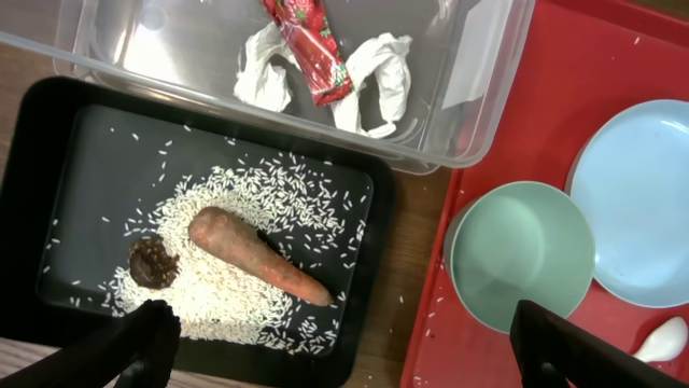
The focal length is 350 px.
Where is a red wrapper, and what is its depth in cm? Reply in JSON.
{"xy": [312, 49], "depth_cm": 26.3}
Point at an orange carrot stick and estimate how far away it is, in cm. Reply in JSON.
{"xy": [258, 253], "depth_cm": 26.6}
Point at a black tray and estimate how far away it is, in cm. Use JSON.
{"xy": [65, 162], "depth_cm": 27.4}
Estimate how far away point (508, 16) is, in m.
0.209
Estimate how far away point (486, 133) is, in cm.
20.2
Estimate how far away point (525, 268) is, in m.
0.313
